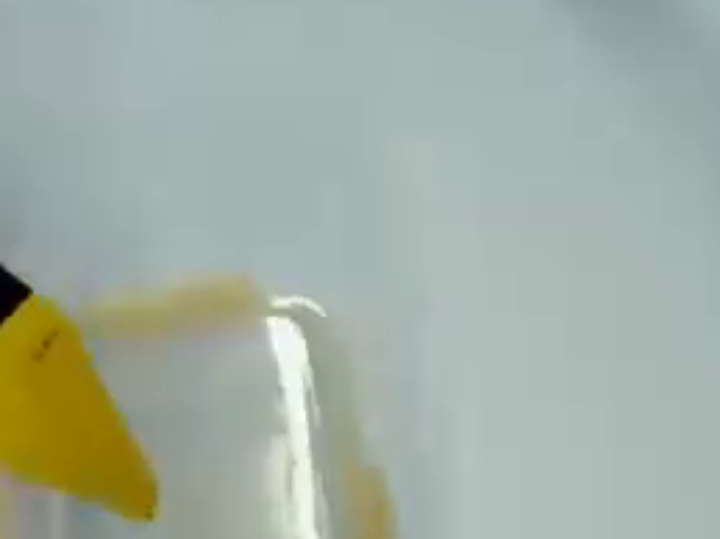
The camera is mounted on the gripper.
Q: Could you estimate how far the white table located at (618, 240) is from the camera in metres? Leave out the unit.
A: 0.279
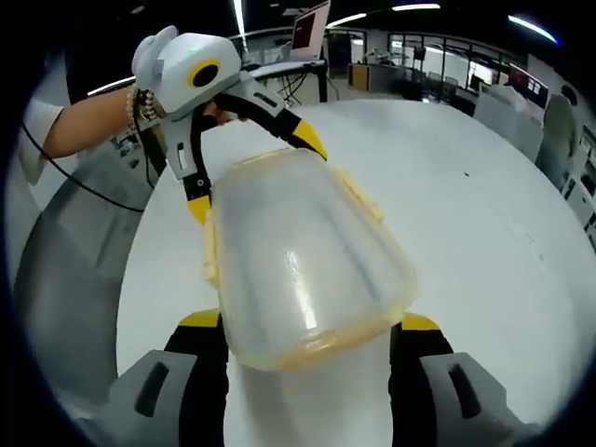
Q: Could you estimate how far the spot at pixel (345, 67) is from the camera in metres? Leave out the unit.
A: 4.113
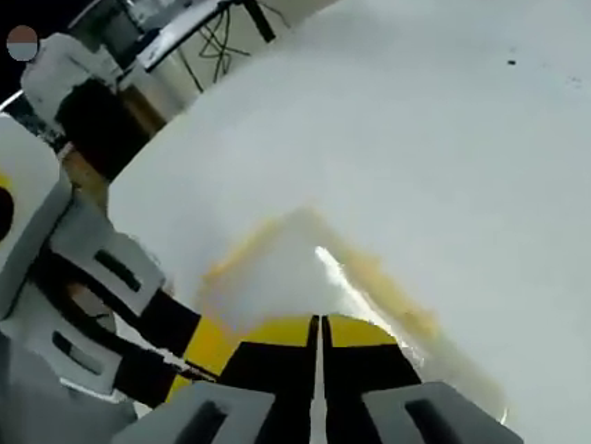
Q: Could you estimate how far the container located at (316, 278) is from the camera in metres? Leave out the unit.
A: 0.234
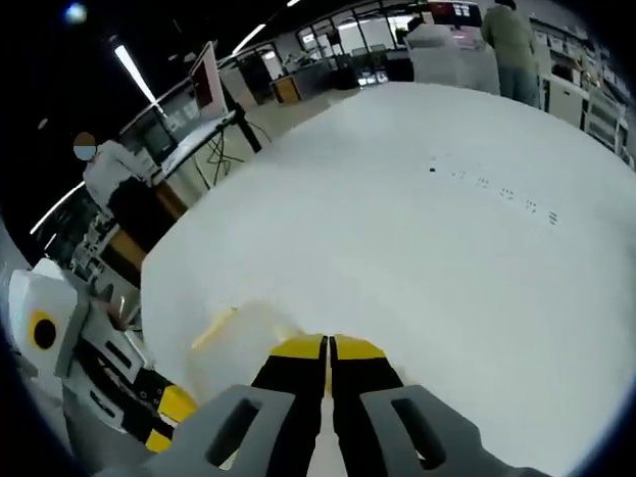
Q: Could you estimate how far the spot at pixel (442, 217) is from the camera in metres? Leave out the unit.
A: 0.241
